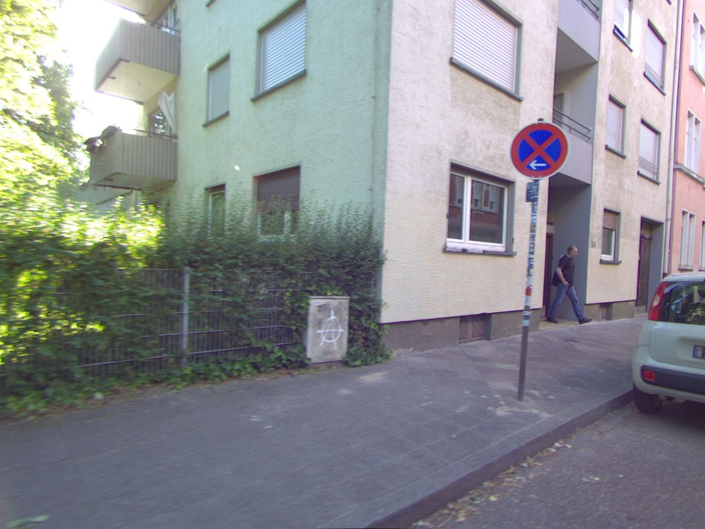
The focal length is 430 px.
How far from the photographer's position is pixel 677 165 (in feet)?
47.6

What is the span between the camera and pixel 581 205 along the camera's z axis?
409 inches

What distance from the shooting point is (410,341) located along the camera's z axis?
634 centimetres

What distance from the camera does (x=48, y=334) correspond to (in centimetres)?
373

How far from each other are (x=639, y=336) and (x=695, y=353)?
52cm

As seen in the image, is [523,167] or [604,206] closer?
[523,167]

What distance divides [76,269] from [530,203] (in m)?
7.59

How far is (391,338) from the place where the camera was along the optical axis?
603 cm

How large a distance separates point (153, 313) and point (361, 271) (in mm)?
2623

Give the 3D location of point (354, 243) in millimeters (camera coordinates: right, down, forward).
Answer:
(29, -274, 5803)

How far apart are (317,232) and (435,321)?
7.47 feet

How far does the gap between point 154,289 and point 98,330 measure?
56 cm

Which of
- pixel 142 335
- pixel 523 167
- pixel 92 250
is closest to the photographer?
pixel 92 250

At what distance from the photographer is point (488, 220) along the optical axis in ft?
31.2

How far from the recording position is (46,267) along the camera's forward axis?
368 centimetres

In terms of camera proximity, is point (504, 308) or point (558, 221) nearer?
point (504, 308)

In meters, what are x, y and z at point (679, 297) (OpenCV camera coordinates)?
(3.27, 0.31, 4.22)

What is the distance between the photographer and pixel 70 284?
3770 millimetres

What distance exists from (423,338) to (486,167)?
10.1 feet

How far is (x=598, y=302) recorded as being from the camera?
11.5m

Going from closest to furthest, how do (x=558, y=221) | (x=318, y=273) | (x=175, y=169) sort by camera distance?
(x=318, y=273) < (x=558, y=221) < (x=175, y=169)

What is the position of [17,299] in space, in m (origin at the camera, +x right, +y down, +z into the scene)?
(-2.66, 0.27, 3.56)

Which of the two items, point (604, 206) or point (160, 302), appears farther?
point (604, 206)
